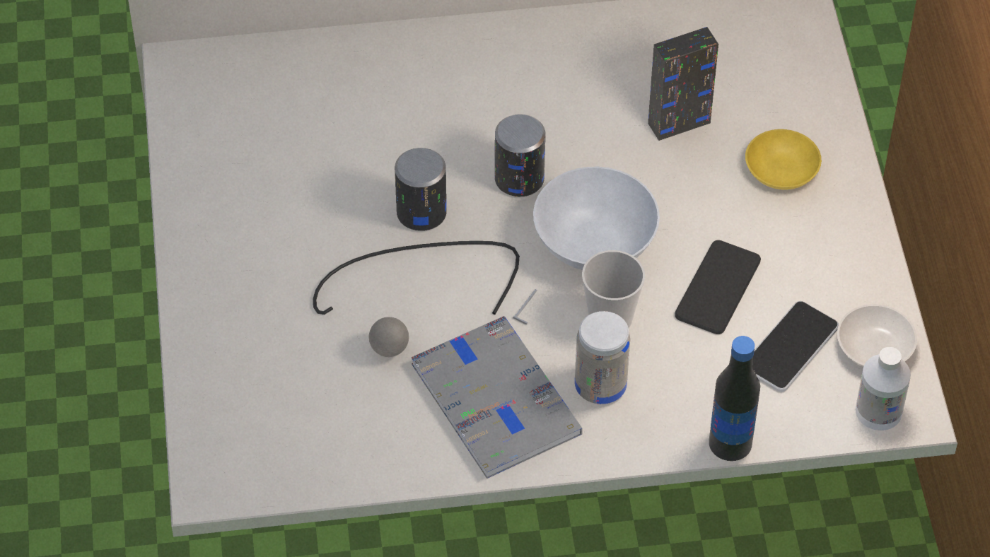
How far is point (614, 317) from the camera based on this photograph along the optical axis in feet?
11.844

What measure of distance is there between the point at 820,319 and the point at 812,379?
10.0 cm

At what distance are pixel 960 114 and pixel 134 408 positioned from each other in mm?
1563

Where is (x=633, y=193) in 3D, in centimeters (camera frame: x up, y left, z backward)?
(12.5, -20.3, -385.6)

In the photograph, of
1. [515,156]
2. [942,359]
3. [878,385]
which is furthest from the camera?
[942,359]

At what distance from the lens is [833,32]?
4.110 metres

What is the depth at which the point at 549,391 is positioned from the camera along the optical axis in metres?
3.673

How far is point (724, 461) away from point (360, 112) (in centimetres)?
82.2

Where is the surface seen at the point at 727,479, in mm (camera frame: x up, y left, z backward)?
(-350, -404, -4579)

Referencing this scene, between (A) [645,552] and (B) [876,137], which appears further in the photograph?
(B) [876,137]

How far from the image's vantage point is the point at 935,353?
4374 millimetres

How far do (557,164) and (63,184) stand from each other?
4.515 ft

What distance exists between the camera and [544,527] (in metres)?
4.518

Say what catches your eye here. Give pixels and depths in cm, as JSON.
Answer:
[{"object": "book", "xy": [496, 396], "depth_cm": 366.8}, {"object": "jar", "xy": [602, 358], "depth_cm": 359.0}]

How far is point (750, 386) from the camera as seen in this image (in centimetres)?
350.4

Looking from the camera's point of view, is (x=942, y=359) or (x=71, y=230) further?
(x=71, y=230)

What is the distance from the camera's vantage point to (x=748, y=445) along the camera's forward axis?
361.0 cm

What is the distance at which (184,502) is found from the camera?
140.93 inches
